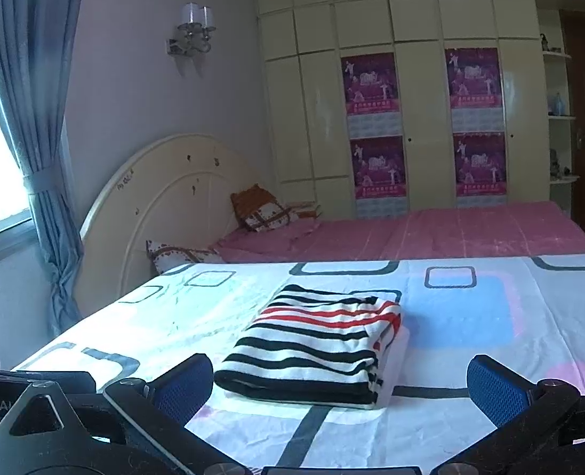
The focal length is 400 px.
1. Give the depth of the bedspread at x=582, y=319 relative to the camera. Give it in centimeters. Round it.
50 cm
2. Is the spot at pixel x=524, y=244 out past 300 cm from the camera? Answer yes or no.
no
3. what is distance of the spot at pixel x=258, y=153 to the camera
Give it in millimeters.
2759 mm
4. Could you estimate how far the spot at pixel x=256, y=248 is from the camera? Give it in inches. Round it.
79 in
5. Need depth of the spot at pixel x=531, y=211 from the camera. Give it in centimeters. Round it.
193 cm
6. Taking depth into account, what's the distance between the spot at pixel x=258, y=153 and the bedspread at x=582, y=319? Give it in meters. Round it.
2.47 m
